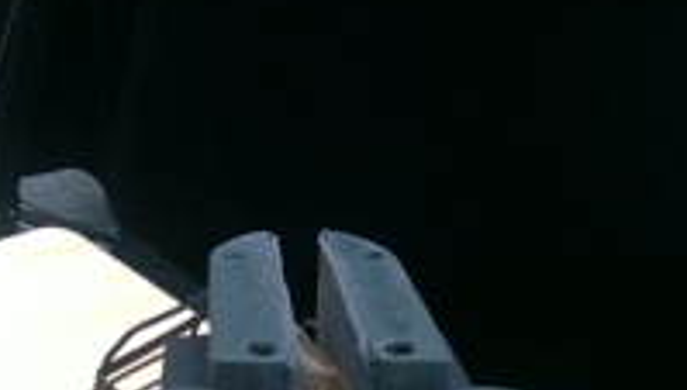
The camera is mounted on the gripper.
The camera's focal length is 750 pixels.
The distance from the camera to pixel (x=485, y=94) is 3.8 feet.
The estimated depth of pixel (x=595, y=60) from the camera is 3.5 feet.
The distance between the lens and pixel (x=215, y=115) is 4.6 feet.
Measured in 3D, the distance from pixel (x=485, y=94) to pixel (x=288, y=215) is 1.3 feet.
Pixel (x=167, y=32) and pixel (x=360, y=15) differ in depth, and the closer of them is pixel (x=360, y=15).
The 3D distance between pixel (x=360, y=15) and pixel (x=43, y=36) comes to 1.9 feet.
